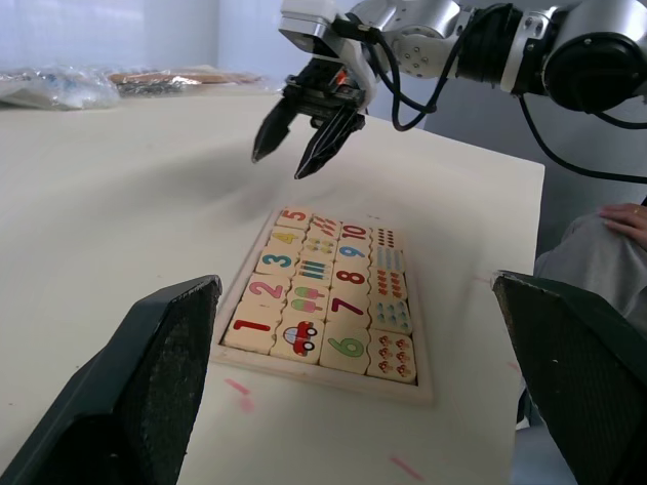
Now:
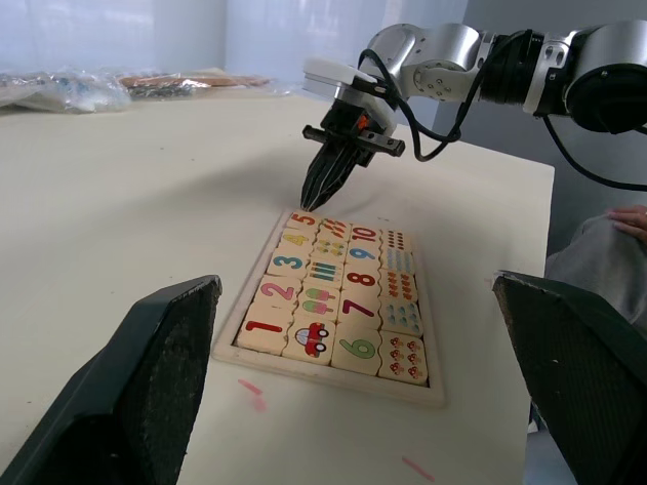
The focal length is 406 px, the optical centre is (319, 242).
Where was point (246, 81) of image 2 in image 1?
[237, 78]
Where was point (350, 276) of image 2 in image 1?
[339, 274]
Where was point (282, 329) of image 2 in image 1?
[270, 328]
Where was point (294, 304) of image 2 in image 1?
[283, 302]
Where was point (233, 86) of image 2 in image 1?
[224, 83]
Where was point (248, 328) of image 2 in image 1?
[236, 327]
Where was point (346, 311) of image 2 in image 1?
[335, 309]
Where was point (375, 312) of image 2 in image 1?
[364, 310]
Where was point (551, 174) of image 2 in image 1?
[541, 173]
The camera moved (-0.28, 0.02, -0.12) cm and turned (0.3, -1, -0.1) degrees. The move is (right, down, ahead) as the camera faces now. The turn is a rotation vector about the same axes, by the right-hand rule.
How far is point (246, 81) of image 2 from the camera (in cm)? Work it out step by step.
In image 1: (237, 78)
Lens distortion: small
With the camera's turn undone = (237, 78) rotated by (-0.3, 1, 0.1) degrees = (245, 81)
Disparity in x = 245 - 246 = -1 px, too small to triangulate
Depth: about 85.2 cm
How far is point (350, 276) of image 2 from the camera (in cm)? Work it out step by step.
In image 1: (339, 274)
Lens distortion: small
With the camera's turn undone = (339, 274) rotated by (-0.3, 1, 0.1) degrees = (346, 276)
Disparity in x = 346 - 350 = -4 px, too small to triangulate
Depth: about 30.1 cm
